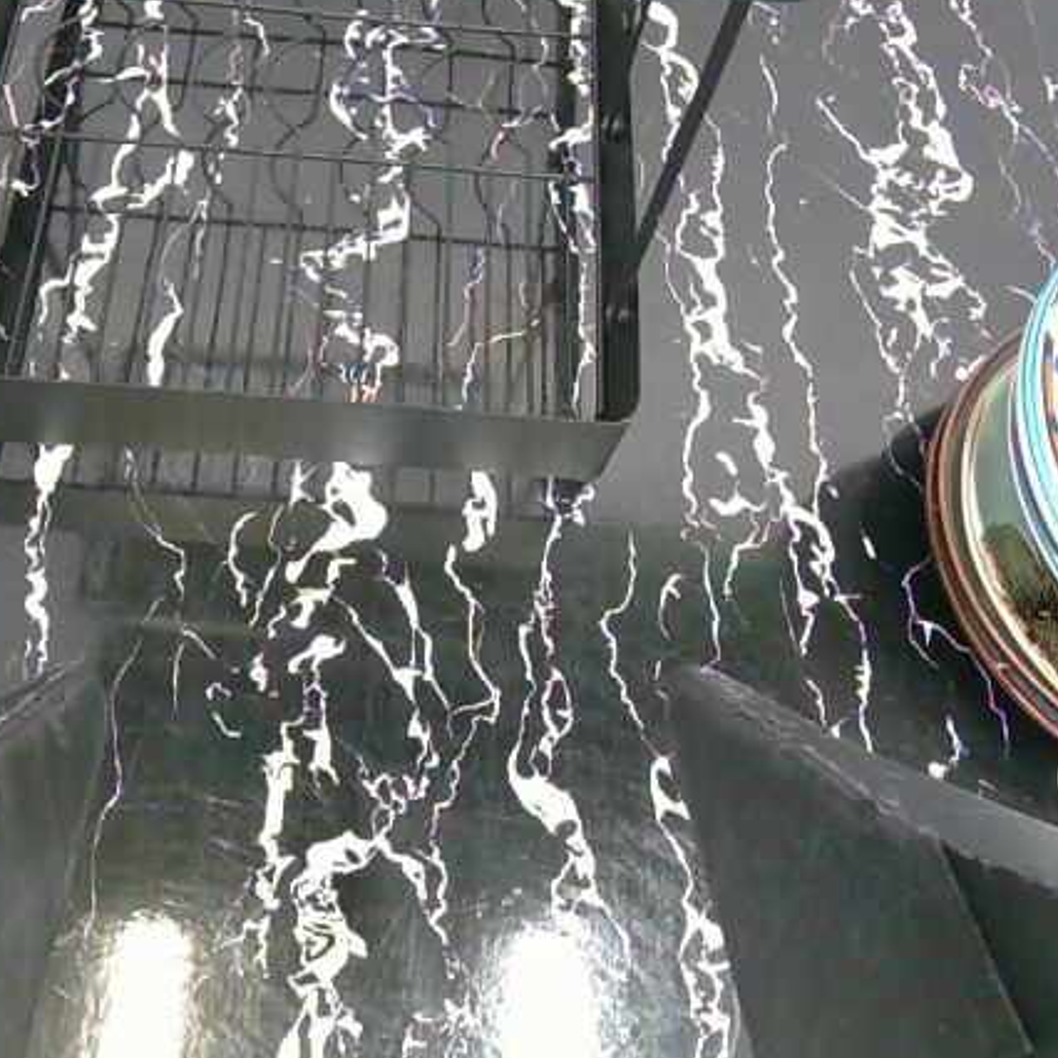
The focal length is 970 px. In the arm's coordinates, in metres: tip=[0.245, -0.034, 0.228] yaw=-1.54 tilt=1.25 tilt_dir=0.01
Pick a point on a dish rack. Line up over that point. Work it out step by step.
Dish rack: at (259, 264)
Going straight down, the gripper lands at: (356, 848)
Error right in the image ≈ -0.051 m
Error up in the image ≈ 0.257 m
Image right, in the arm's axes = (cos(yaw), sin(yaw)) = (cos(-1.54), sin(-1.54)) = (0.031, -1.000)
Image up, in the arm's axes = (-sin(yaw), cos(yaw)) = (1.000, 0.031)
Move = error right × image right + error up × image up = -0.051 × (0.031, -1.000) + 0.257 × (1.000, 0.031) = (0.255, 0.059) m
New position = tip + move = (0.245, -0.034) + (0.255, 0.059) = (0.500, 0.025) m
Distance to move = √(0.255² + 0.059²) = 0.262 m
Lined up to begin with (within 0.02 m)? 0.262 ≥ 0.02, so no
